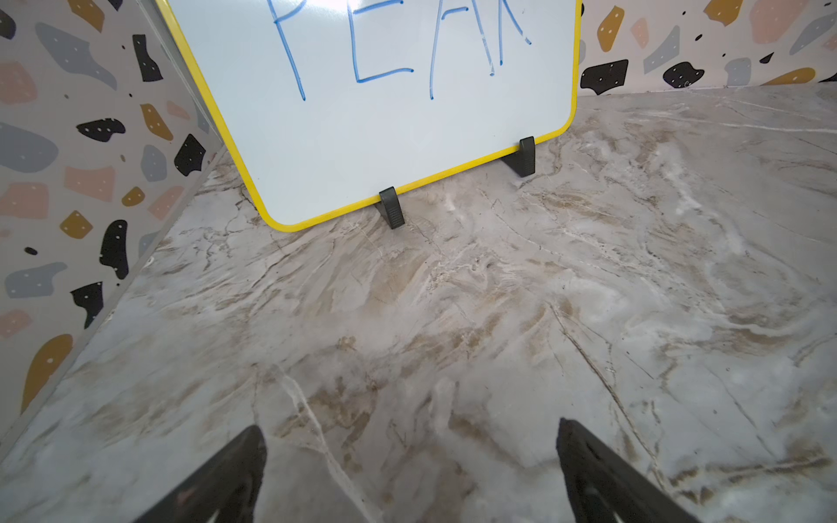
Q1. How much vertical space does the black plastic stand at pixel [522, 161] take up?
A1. 2.8 cm

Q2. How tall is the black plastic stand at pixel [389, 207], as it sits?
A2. 2.7 cm

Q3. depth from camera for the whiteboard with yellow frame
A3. 21.1 cm

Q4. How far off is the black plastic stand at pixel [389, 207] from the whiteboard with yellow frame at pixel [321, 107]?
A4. 8.3 cm

